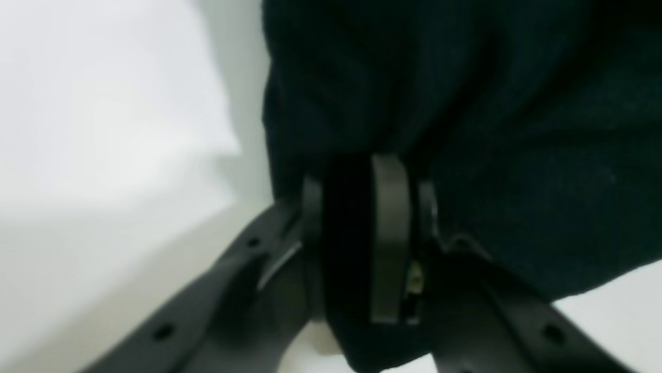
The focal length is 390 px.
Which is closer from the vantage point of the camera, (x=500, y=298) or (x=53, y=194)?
(x=500, y=298)

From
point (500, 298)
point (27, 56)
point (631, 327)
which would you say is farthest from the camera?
point (631, 327)

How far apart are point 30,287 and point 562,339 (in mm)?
128

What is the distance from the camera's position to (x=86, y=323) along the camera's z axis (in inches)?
4.36

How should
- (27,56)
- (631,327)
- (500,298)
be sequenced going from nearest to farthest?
(500,298)
(27,56)
(631,327)

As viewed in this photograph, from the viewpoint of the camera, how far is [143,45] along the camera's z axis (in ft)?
0.373

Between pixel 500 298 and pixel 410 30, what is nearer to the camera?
pixel 500 298

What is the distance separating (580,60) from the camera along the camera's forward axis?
0.434ft

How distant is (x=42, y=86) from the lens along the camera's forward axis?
0.359 ft

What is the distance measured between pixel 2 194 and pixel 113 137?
0.030m

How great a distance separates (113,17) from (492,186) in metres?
0.124

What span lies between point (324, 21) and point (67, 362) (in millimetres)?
118

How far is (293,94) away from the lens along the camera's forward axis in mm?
106

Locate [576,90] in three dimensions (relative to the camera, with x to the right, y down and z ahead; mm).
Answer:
(87, -34, 130)

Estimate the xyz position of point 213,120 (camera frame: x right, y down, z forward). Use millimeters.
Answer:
(-34, -19, 118)

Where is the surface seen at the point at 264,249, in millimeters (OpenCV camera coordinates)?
(-15, 14, 87)

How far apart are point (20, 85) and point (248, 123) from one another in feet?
0.191

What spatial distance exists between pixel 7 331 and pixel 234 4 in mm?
109

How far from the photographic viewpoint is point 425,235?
8.9 centimetres

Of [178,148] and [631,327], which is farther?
[631,327]

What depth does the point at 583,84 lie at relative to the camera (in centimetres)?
13.1

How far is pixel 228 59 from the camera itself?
0.117 m

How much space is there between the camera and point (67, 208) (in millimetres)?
110
